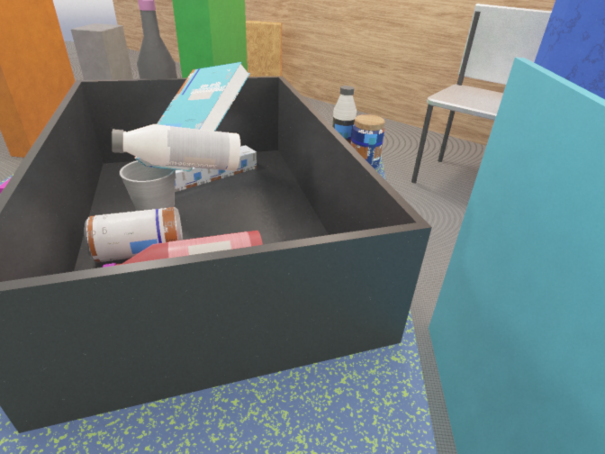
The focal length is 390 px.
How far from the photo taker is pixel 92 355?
1.129 ft

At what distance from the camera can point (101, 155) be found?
82.7cm

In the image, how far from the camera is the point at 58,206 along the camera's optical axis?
1.726 feet

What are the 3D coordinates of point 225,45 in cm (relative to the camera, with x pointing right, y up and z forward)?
(-39.1, 93.1, 201.8)

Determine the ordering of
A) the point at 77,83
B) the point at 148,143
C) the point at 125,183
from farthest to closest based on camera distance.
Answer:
the point at 77,83 > the point at 125,183 > the point at 148,143

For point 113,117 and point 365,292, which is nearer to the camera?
point 365,292

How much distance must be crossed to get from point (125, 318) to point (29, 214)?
0.656 ft

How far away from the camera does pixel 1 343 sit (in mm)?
311

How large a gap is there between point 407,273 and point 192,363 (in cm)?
23.4

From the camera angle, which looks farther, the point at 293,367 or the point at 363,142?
the point at 363,142

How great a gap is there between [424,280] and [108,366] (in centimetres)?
129.5

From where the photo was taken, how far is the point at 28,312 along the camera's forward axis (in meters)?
0.30

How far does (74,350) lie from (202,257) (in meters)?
0.14

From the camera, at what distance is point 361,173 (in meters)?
0.49

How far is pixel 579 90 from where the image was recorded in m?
0.60

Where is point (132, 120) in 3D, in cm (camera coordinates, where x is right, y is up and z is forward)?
(-34.4, 21.7, 80.6)

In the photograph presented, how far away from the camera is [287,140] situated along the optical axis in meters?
0.83

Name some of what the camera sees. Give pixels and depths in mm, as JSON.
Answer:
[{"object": "cup", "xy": [150, 189], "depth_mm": 628}, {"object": "jar", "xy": [368, 138], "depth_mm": 819}, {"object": "bottle", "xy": [180, 147], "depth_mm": 532}, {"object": "can", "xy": [130, 232], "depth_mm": 543}]
